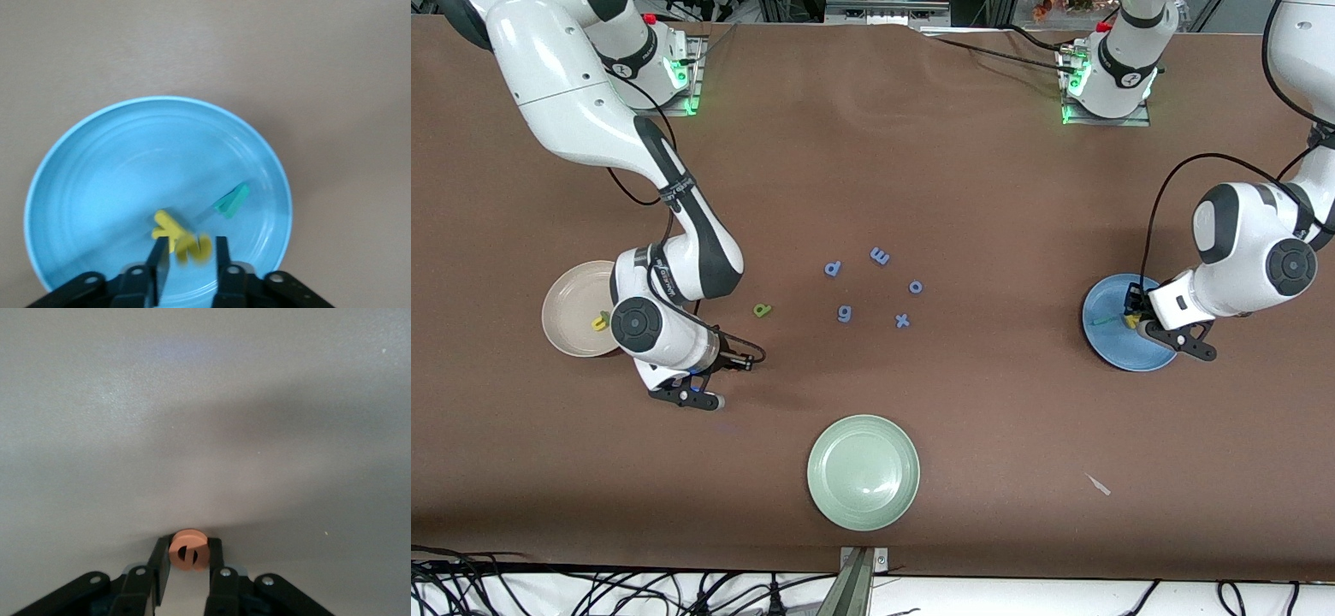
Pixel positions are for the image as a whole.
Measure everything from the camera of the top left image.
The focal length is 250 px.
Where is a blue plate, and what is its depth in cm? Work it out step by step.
Position in the image: (96, 186)
Endpoints: (32, 181), (291, 220)
Apparent span = sqrt((291 - 32)**2 + (220 - 181)**2) = 262 px
Physical span ~ 19.3 cm
Distance = focal length * physical span / apparent span = 250 * 19.3 / 262 = 18.4 cm
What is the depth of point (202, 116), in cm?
18.4
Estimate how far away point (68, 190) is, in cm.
18.5
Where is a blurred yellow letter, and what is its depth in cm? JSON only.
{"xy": [192, 246], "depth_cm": 15.3}
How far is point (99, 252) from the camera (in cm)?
19.9
